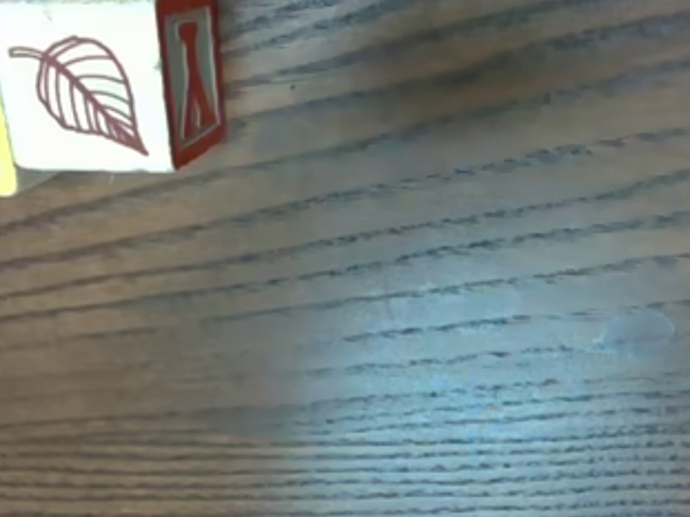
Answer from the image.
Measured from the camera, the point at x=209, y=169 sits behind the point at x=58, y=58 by 4 cm.
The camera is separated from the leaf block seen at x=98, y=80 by 12 cm.
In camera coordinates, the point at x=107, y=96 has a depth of 12 cm.
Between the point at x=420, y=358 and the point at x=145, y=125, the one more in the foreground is the point at x=145, y=125.
